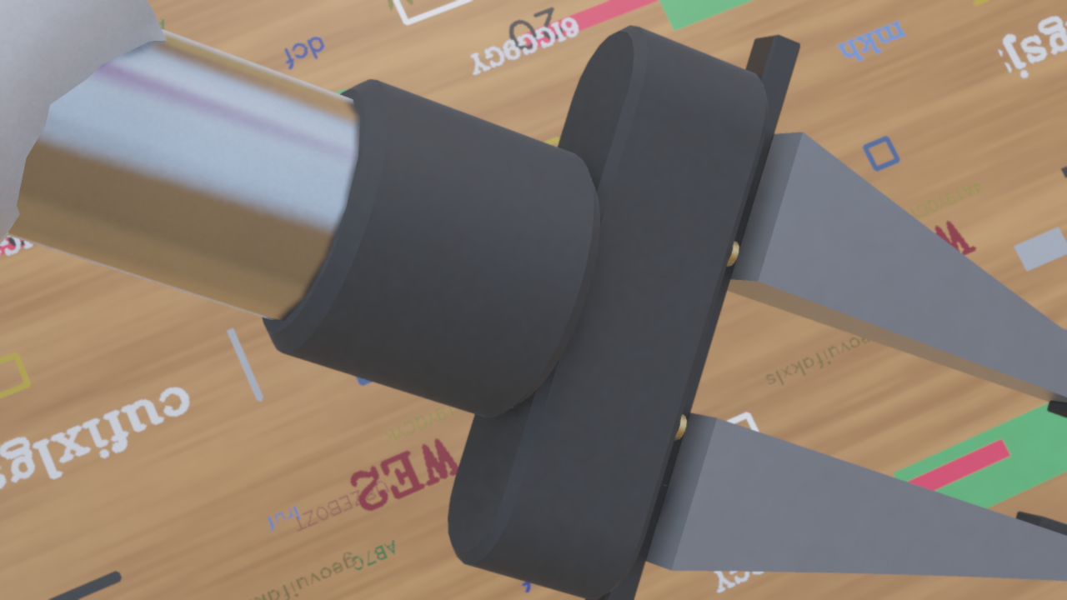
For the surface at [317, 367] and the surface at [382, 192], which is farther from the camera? The surface at [317, 367]
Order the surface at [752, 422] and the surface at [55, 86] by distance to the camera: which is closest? The surface at [55, 86]
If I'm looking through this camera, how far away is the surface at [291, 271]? 36.4 cm
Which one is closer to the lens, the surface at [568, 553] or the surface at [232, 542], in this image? The surface at [568, 553]
